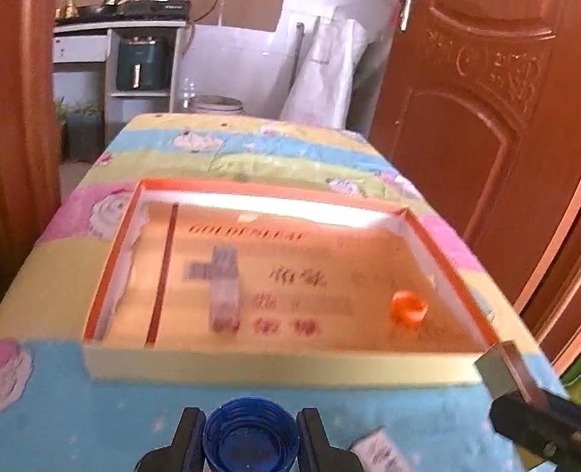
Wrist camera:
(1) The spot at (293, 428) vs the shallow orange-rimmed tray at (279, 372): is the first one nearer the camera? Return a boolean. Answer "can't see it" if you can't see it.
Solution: True
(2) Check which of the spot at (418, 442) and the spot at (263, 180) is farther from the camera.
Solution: The spot at (263, 180) lies farther out.
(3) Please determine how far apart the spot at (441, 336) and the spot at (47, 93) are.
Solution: Looks like 440 mm.
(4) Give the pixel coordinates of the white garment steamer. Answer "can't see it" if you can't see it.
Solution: can't see it
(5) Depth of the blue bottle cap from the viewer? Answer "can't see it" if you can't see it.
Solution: Estimated at 104 mm.
